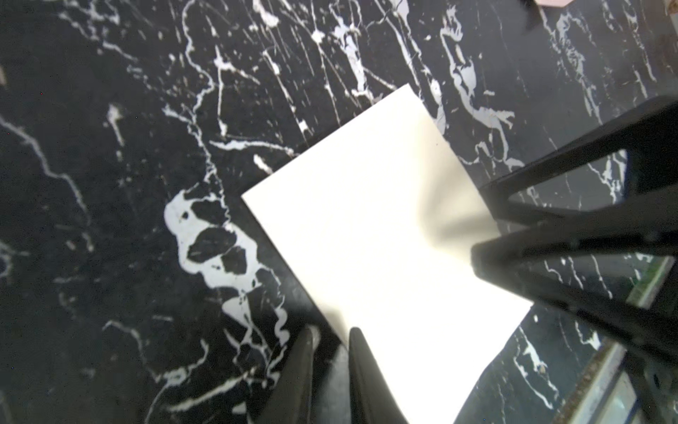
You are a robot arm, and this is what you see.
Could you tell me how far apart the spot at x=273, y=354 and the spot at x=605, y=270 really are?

about 24.7 centimetres

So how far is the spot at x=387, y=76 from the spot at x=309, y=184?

about 7.2 centimetres

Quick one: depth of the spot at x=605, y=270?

about 18.0 centimetres

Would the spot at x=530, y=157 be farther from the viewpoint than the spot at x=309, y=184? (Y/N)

Y

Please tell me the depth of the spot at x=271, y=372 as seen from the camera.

about 9.2 centimetres

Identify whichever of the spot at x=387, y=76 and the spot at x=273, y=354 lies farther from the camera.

the spot at x=387, y=76

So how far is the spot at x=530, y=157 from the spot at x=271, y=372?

about 19.7 centimetres

